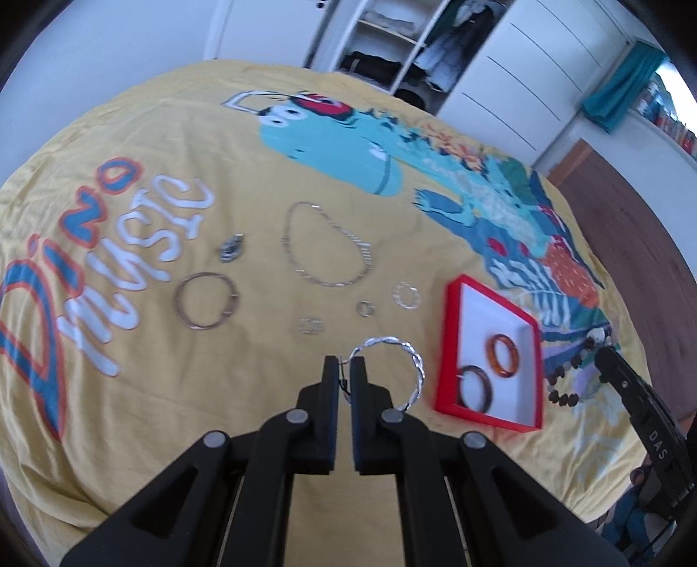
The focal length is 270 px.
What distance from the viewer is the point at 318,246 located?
353 millimetres

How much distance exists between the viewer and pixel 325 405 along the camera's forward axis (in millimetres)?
82

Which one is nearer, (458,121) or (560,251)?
(560,251)

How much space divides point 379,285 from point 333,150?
32.7cm

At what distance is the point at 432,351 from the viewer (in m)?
0.334

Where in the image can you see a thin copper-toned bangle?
(207, 301)

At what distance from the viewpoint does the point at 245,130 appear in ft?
1.428

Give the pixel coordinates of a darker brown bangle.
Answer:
[477, 388]

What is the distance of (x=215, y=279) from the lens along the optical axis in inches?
10.82

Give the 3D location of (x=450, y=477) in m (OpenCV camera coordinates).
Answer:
(0.031, 0.054, 0.061)

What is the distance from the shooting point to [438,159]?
2.295ft

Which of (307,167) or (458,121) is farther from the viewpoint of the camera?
(458,121)

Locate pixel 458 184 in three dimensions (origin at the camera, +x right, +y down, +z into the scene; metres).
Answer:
(0.309, -0.298, 0.642)

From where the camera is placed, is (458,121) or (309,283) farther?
(458,121)

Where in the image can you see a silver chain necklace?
(324, 244)

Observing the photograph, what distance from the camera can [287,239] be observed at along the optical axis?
0.341m

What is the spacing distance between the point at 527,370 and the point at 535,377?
0.066 feet

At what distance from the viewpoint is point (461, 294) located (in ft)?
1.171

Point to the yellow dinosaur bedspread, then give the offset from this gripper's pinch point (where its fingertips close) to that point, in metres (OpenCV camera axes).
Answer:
(183, 371), offset (-0.151, 0.037, 0.079)

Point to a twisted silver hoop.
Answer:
(394, 364)

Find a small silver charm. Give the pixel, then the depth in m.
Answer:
(231,250), 0.302 m

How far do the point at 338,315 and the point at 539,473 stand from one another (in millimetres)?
439

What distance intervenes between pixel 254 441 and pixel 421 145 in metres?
0.848
